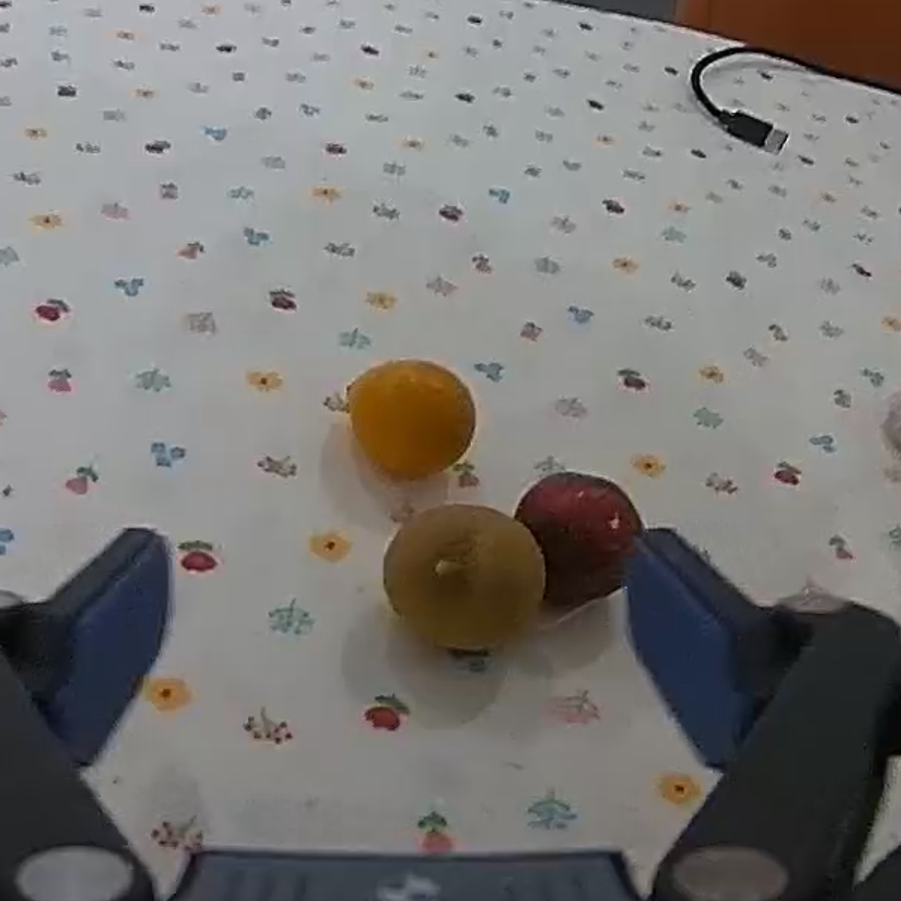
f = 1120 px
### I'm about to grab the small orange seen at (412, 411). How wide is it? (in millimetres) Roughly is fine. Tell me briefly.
Roughly 26 mm.

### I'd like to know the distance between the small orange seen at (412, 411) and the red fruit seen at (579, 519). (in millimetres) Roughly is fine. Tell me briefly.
Estimated: 42 mm.

